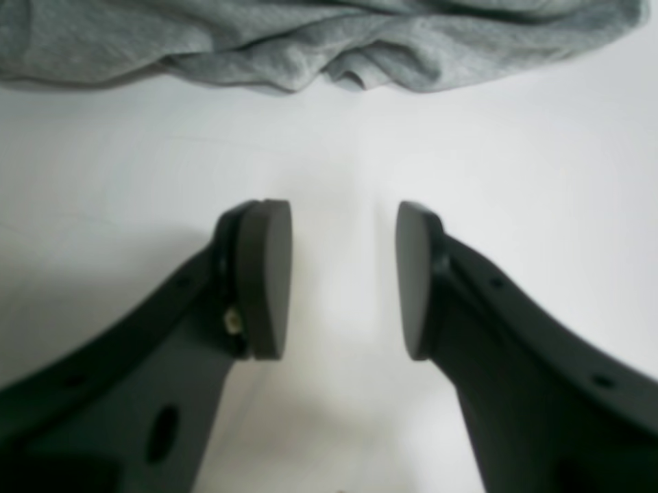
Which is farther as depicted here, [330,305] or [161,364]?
[330,305]

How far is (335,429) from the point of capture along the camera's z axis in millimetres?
166

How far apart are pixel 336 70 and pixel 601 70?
0.155 m

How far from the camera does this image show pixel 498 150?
0.194m

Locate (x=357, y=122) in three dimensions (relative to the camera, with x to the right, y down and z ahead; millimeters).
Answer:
(15, -64, 194)

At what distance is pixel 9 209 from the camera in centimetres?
18.4

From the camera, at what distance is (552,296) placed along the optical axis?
0.178 metres

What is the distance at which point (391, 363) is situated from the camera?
173mm

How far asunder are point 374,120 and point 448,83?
4.0cm

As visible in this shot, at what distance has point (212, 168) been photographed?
0.189 meters

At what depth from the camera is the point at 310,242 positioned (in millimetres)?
183

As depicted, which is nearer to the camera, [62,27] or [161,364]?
[161,364]

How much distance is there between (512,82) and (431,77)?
61 millimetres

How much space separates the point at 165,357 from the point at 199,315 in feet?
0.043

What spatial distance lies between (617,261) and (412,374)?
0.390 feet

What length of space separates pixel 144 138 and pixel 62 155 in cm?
4.1

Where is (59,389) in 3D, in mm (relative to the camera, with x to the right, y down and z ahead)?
(-38, 20, 54)

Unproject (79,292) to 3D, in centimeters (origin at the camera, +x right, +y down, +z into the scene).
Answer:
(-11.5, 2.1, 17.7)

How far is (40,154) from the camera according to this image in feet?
0.624

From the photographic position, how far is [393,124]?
0.195 m

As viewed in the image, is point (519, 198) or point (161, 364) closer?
point (161, 364)
